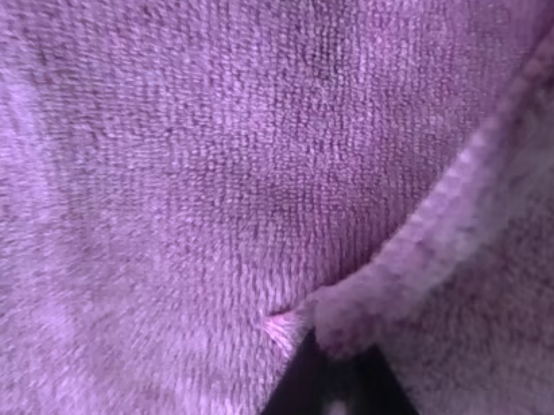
(1) What depth would a depth sensor at the camera report for the spot at pixel <363, 189>, in centimeters?
Solution: 10.9
(2) What depth would a depth sensor at the camera report for the spot at pixel <220, 11>, in centimeters?
Solution: 10.1
(3) What depth would a depth sensor at the camera report for the spot at pixel <310, 365>, in centimeters?
Solution: 7.4
